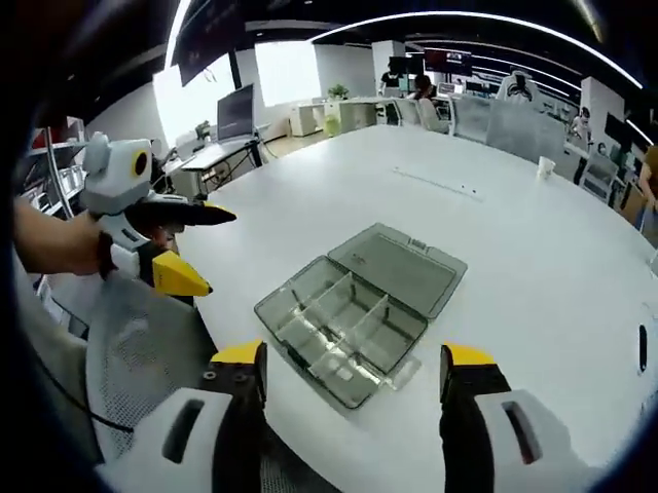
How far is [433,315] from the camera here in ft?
0.703

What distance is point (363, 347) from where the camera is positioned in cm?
23.3

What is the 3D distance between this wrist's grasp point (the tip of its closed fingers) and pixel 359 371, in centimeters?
11.5

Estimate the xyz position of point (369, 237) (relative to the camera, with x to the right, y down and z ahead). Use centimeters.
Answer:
(3.9, -2.1, 34.1)

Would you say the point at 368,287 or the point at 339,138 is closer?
the point at 368,287

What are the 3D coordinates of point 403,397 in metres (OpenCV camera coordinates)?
(0.061, 0.154, 0.184)

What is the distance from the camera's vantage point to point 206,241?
0.433 metres

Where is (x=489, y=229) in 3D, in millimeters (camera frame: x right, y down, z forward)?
(283, -42, 356)

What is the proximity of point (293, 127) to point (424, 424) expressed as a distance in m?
4.920

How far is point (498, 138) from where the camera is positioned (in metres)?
0.809

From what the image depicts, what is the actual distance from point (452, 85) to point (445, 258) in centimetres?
314.1

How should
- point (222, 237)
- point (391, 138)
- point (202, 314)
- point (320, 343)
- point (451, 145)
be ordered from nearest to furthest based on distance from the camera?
point (320, 343) < point (202, 314) < point (222, 237) < point (451, 145) < point (391, 138)

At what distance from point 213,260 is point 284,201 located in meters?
0.223

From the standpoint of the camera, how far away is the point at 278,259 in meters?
0.361

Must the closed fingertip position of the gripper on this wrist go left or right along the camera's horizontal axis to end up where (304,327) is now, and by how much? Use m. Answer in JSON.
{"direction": "left", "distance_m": 0.056}

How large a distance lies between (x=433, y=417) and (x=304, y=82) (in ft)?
17.462

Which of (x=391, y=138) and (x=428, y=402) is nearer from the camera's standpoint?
(x=428, y=402)

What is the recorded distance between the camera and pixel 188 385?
0.173 metres

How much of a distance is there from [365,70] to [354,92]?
2.751 ft

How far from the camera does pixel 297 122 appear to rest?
386.6 centimetres

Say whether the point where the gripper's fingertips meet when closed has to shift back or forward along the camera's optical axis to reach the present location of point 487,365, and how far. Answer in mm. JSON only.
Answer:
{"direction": "back", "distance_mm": 54}

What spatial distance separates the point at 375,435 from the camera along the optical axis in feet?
0.513

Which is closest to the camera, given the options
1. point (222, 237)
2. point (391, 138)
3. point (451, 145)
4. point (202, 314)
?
point (202, 314)

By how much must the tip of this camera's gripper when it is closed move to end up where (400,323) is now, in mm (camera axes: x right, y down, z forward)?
(53, 27, 107)

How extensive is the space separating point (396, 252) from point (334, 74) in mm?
5510

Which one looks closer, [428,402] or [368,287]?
[428,402]

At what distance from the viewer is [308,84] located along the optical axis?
375.5 cm
